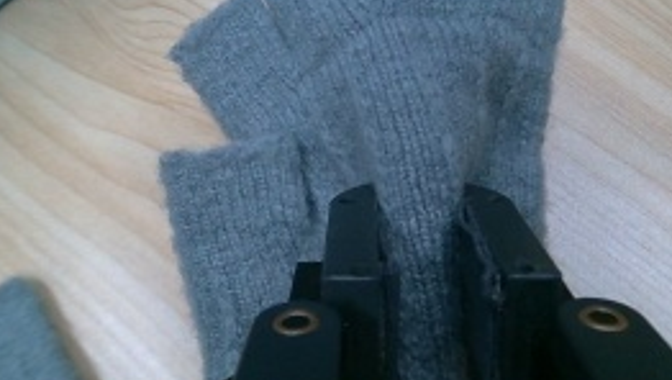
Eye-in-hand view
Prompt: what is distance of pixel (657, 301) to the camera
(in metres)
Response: 0.166 m

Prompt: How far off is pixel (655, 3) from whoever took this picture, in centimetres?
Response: 19.9 cm

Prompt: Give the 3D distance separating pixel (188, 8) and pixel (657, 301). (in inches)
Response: 7.8 in

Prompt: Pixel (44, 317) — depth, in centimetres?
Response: 18.6 cm

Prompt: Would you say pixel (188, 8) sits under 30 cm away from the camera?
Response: Yes

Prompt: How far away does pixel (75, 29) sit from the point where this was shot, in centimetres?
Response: 22.8 cm

